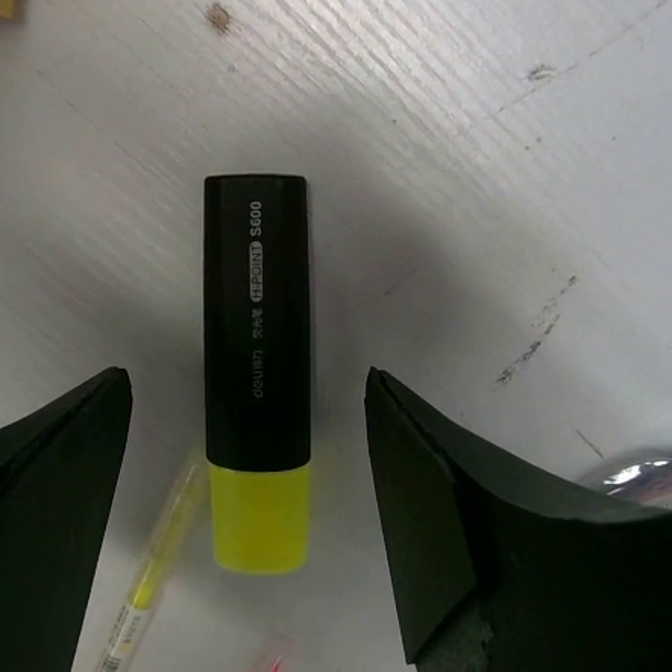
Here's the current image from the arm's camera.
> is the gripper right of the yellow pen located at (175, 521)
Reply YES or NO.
YES
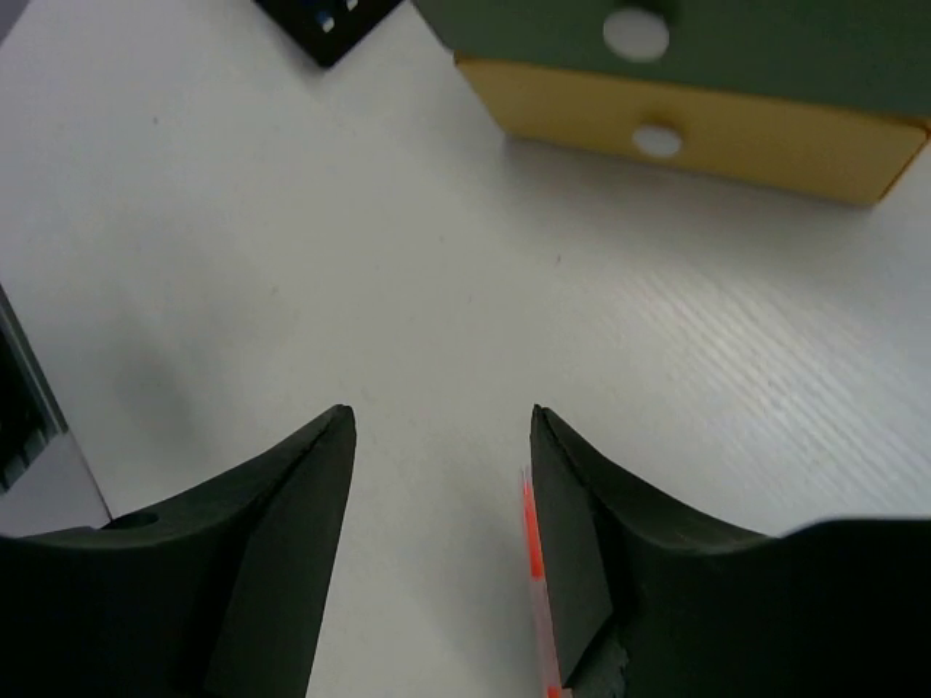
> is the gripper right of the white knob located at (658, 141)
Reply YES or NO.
NO
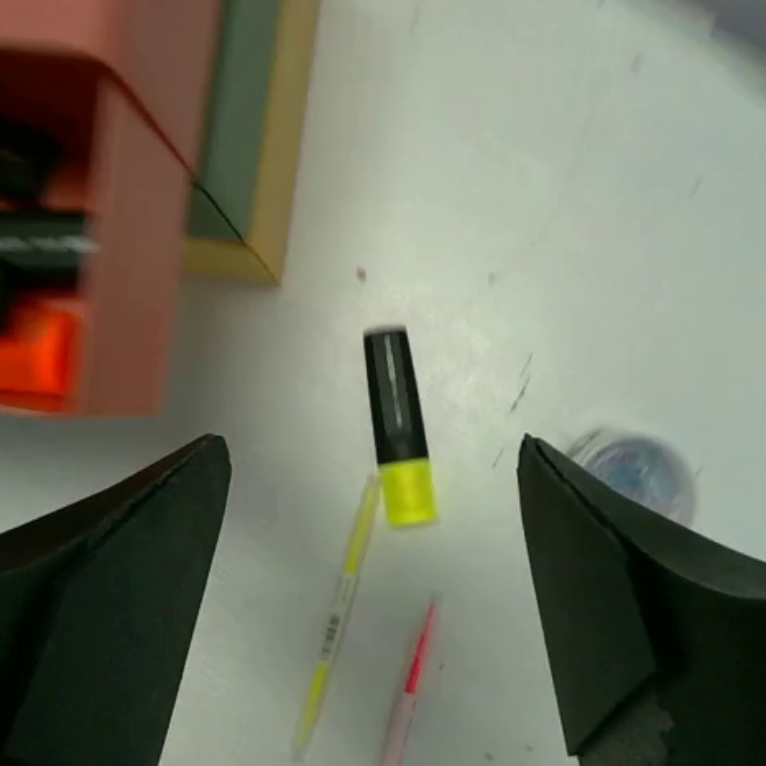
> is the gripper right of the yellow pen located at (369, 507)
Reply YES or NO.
YES
